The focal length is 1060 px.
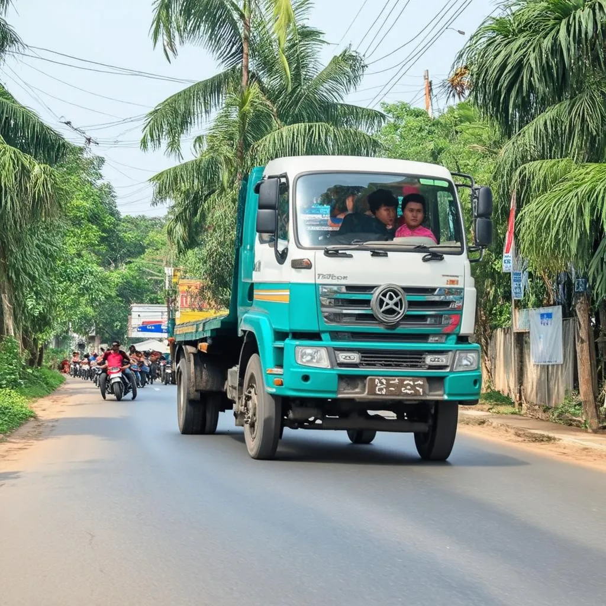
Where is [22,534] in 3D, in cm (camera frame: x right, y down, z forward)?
(-192, 158, 722)

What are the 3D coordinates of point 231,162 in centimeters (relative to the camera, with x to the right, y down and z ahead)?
(-176, -345, 2594)

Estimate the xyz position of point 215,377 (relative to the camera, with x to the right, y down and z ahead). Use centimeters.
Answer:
(-123, 105, 1489)

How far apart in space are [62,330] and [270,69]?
39098mm

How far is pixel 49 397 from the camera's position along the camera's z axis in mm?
30656

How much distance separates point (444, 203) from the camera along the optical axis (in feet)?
37.9

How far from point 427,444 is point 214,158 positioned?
16441 millimetres

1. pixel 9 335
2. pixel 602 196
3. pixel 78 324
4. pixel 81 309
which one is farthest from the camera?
pixel 78 324

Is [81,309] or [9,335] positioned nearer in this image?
[9,335]

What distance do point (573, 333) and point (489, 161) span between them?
18.2 feet

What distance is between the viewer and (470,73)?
620 inches

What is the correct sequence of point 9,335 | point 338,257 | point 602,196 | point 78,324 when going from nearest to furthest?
point 338,257 < point 602,196 < point 9,335 < point 78,324

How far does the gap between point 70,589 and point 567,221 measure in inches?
367

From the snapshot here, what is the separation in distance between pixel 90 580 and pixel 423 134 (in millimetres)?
28436

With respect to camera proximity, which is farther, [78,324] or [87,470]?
[78,324]

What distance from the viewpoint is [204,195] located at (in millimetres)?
28859

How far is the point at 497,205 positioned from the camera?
16641 mm

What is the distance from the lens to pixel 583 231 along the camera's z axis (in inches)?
527

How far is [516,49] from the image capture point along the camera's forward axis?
14.7m

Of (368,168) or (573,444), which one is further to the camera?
(573,444)

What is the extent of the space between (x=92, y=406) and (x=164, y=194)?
238 inches

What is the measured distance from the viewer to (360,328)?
35.1 feet

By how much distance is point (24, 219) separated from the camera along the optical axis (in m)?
15.9
